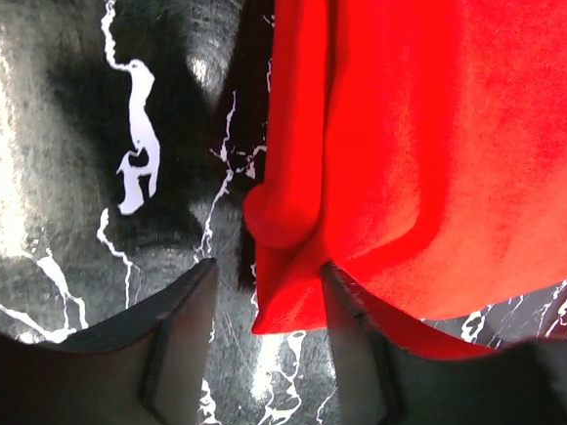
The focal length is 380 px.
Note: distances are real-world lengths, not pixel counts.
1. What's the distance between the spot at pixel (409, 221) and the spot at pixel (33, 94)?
Approximately 130 millimeters
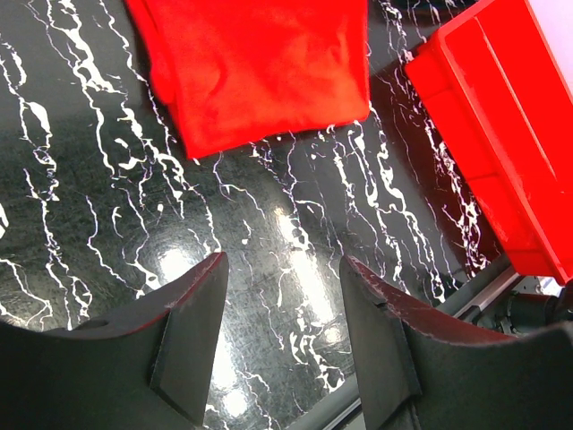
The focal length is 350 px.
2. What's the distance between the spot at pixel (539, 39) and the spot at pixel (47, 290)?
Approximately 798 millimeters
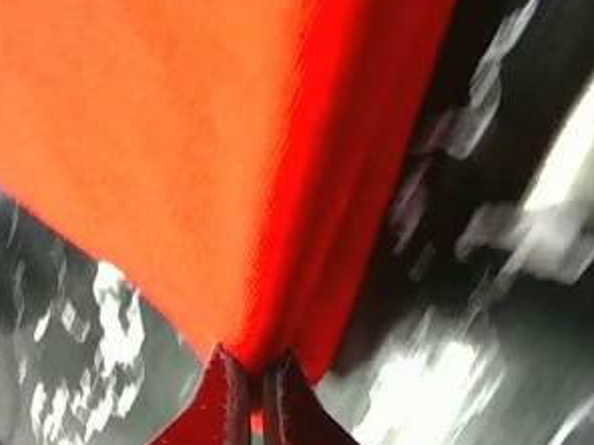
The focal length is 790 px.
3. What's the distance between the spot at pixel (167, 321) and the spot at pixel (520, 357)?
Approximately 116 millimeters
